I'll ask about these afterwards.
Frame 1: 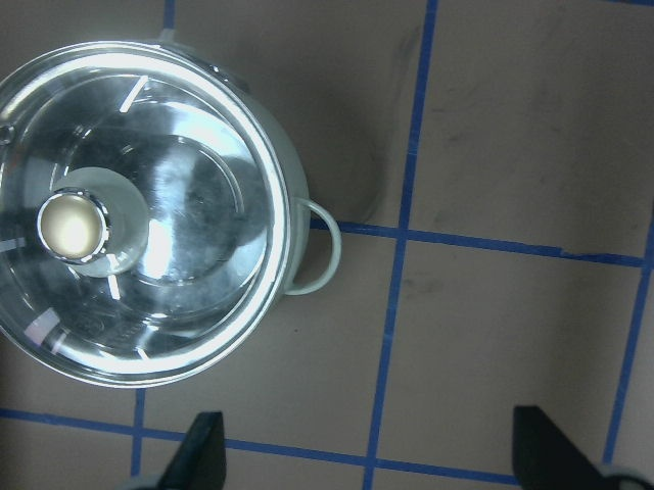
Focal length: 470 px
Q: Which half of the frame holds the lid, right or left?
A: Left
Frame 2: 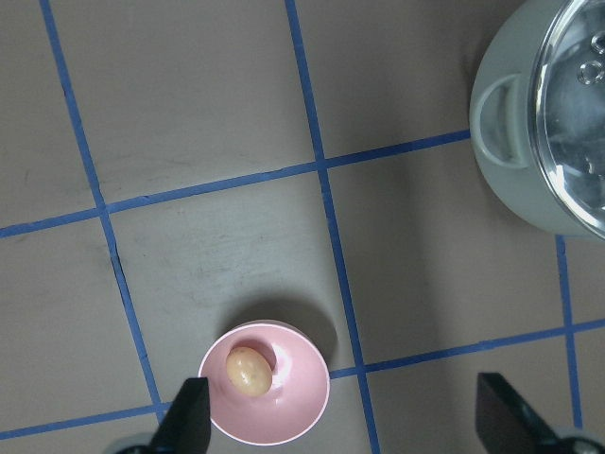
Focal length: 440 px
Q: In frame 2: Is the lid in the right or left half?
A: Right
